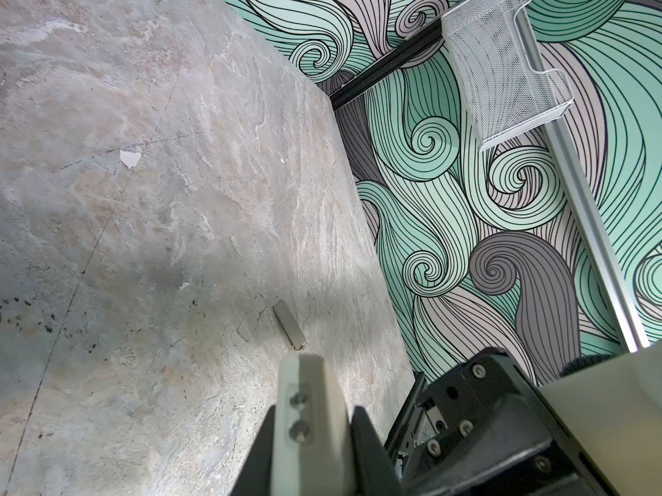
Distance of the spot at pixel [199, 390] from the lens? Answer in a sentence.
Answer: The camera sees the spot at pixel [199, 390] at a depth of 22.8 centimeters.
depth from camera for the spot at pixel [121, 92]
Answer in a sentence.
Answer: The camera's distance to the spot at pixel [121, 92] comes out to 24.9 centimeters.
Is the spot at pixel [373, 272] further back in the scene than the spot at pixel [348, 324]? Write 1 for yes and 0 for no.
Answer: 1
